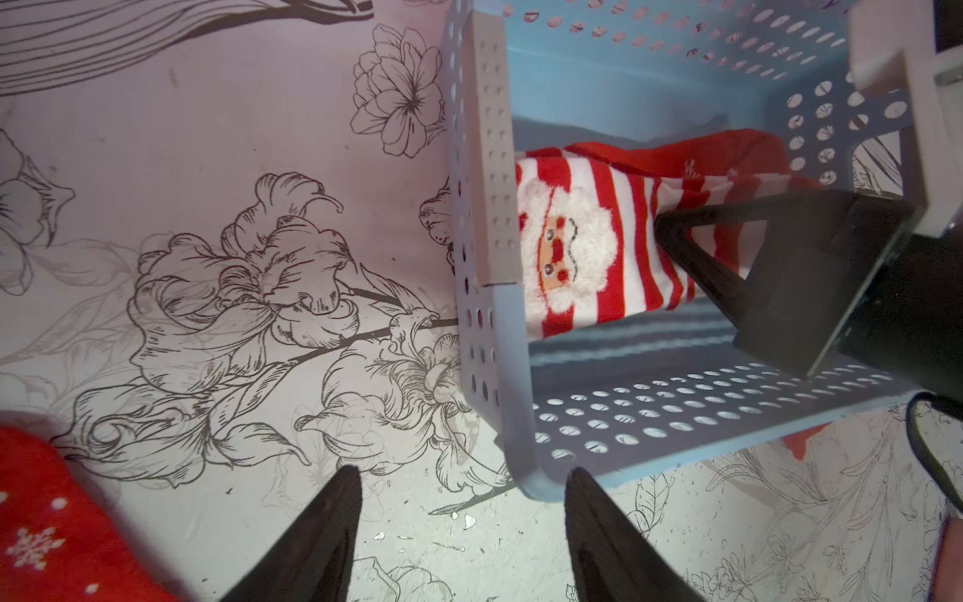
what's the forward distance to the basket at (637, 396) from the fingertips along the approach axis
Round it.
approximately 7 centimetres

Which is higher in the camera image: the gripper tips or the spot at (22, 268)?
the spot at (22, 268)

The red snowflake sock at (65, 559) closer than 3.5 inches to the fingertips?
no

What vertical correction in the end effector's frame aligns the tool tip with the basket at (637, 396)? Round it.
down: 4 centimetres

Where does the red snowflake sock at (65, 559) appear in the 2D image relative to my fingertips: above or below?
below

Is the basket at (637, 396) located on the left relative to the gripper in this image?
no

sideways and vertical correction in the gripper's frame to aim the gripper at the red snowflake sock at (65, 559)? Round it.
left: 15 centimetres, down: 5 centimetres

